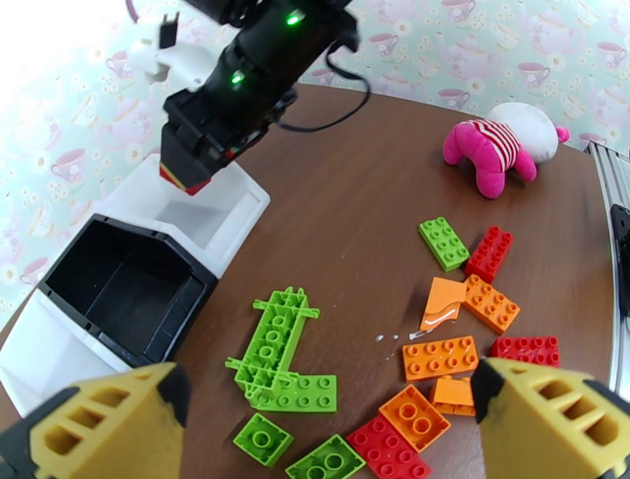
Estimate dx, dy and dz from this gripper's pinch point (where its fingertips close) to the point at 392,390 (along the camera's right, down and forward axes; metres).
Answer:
(0.055, 0.081, 0.149)

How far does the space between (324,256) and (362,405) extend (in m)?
0.163

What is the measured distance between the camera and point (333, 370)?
0.258 meters

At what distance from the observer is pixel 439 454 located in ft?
0.631

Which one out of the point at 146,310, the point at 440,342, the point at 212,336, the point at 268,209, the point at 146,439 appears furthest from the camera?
the point at 268,209

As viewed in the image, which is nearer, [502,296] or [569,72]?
[502,296]

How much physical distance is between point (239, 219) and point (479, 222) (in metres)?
0.276

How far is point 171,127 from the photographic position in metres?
0.222

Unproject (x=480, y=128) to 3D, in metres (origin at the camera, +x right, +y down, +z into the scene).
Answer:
(0.207, -0.132, 0.375)

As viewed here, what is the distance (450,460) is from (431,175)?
0.352m

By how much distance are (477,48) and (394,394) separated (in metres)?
0.615

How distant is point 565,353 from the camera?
0.227 m

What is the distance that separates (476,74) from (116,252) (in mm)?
694

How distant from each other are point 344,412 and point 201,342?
14.9cm

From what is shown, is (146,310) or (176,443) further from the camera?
(146,310)

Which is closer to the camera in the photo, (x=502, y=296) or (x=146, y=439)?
(x=146, y=439)

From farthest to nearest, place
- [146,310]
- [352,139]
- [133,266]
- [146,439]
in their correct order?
[352,139], [133,266], [146,310], [146,439]

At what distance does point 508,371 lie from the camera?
7.5 centimetres

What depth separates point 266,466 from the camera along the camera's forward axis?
20.0 cm

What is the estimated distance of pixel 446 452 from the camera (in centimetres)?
19.3

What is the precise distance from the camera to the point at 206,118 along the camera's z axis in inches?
8.41

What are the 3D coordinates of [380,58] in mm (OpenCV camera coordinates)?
(131, -374, 643)

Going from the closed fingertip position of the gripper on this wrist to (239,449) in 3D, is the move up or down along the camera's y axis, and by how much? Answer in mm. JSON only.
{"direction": "down", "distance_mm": 126}

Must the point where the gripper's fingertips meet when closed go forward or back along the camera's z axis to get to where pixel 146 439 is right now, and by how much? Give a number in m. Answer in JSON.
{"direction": "back", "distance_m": 0.028}

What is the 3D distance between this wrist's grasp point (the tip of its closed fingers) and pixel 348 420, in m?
0.169

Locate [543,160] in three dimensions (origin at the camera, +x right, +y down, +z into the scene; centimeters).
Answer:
(33.0, -10.3, 39.3)

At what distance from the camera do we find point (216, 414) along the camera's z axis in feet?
0.767
